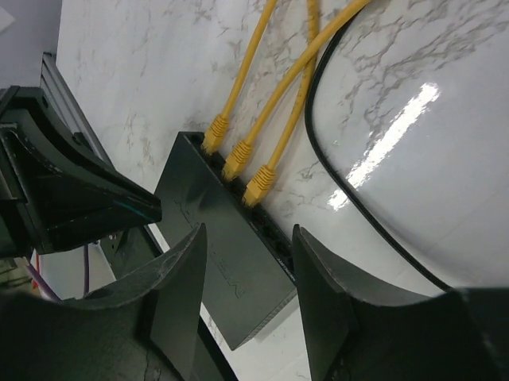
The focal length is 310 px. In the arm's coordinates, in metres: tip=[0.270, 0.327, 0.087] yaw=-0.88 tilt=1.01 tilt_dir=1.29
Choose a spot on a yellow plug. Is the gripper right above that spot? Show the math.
Yellow plug: at (215, 135)
Spot straight below the gripper: (324, 214)
Gap right in the image ≈ -0.087 m
Gap up in the image ≈ 0.055 m
Image right, in the arm's axes = (cos(yaw), sin(yaw)) = (cos(-0.88), sin(-0.88)) = (0.637, -0.771)
Image up, in the arm's axes = (-sin(yaw), cos(yaw)) = (0.771, 0.637)
Move = gap right × image right + gap up × image up = -0.087 × (0.637, -0.771) + 0.055 × (0.771, 0.637) = (-0.013, 0.102) m
Target = tip + move = (0.270, 0.327) + (-0.013, 0.102) = (0.257, 0.429) m
Distance to move = √((-0.013)² + 0.102²) = 0.103 m
Lined up (within 0.02 m)? 0.103 ≥ 0.02, so no
